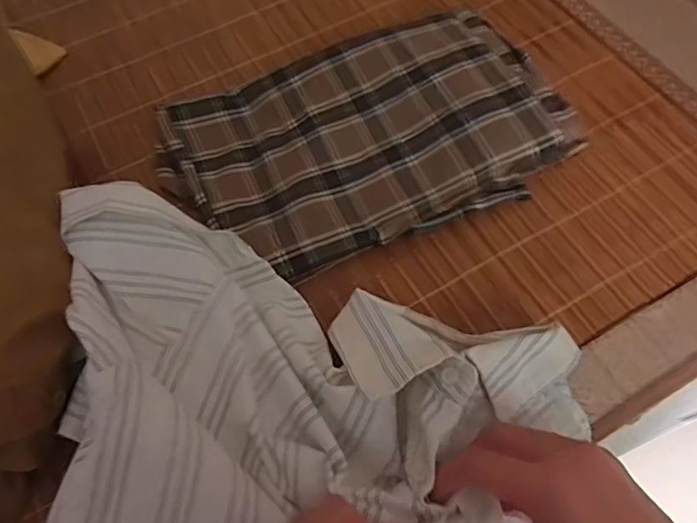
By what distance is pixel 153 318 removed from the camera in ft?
1.086

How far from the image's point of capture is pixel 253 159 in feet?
1.512

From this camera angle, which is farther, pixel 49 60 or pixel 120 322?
pixel 49 60

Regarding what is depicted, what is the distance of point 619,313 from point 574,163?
0.481ft

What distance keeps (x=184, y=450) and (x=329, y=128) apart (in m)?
0.298

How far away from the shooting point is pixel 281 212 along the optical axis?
428mm

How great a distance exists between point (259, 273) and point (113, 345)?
11.9 cm

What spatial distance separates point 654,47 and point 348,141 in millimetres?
355

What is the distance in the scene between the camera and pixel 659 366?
39.1 centimetres

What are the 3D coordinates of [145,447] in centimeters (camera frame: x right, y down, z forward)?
(-11.4, 10.5, 28.3)

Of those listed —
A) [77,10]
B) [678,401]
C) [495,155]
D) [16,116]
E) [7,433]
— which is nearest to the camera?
[7,433]

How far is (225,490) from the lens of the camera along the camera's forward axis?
294 mm

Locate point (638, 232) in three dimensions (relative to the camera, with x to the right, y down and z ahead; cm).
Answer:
(24.6, -2.4, 43.9)

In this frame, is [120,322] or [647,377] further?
[647,377]

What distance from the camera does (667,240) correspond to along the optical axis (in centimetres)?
43.5

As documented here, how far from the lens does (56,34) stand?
546 millimetres

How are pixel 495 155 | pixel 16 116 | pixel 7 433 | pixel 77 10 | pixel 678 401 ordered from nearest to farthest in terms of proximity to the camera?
pixel 7 433
pixel 16 116
pixel 495 155
pixel 678 401
pixel 77 10

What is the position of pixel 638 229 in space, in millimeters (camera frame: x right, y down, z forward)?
(246, -27, 440)

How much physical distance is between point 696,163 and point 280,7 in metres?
0.444

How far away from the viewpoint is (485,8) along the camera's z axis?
55.8 centimetres

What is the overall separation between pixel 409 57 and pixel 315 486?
1.230ft

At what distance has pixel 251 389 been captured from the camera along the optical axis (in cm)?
33.2

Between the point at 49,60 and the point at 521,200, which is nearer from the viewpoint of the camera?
the point at 521,200
